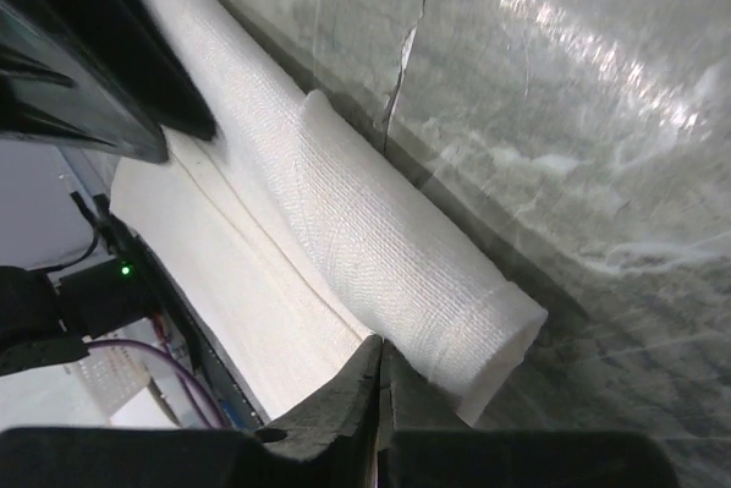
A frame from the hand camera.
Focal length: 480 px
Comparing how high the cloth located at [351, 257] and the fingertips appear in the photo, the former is higher.
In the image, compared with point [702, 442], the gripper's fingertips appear higher.
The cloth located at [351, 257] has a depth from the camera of 4.6 inches.
